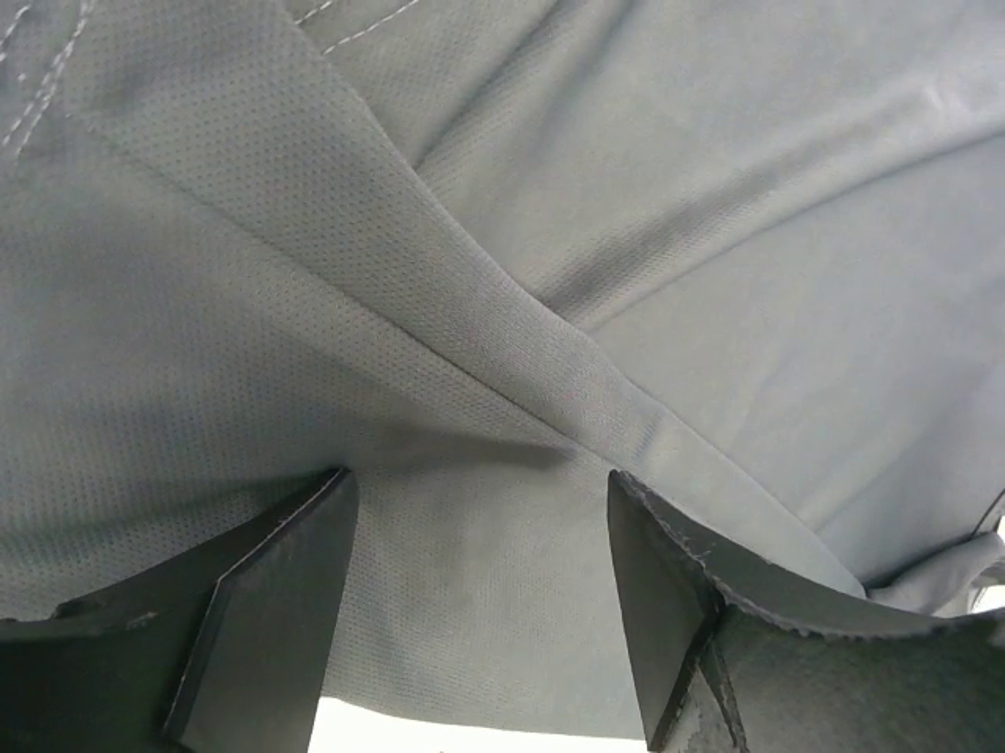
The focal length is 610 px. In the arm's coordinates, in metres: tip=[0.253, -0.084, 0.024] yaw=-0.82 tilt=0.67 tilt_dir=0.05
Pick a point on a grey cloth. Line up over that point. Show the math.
Grey cloth: pixel (487, 254)
Going straight down, the gripper lands at: (456, 458)
Offset right in the image ≈ 0.009 m
Offset up in the image ≈ 0.052 m
Image right, in the arm's axes = (cos(yaw), sin(yaw)) = (cos(-0.82), sin(-0.82)) = (0.682, -0.731)
Image up, in the arm's axes = (-sin(yaw), cos(yaw)) = (0.731, 0.682)
Move = offset right · image right + offset up · image up = 0.009 · (0.682, -0.731) + 0.052 · (0.731, 0.682) = (0.044, 0.029) m
New position = tip + move = (0.253, -0.084) + (0.044, 0.029) = (0.297, -0.055) m
Length of the move = √(0.044² + 0.029²) = 0.053 m
Lined up to begin with (within 0.02 m)? 0.053 ≥ 0.02, so no
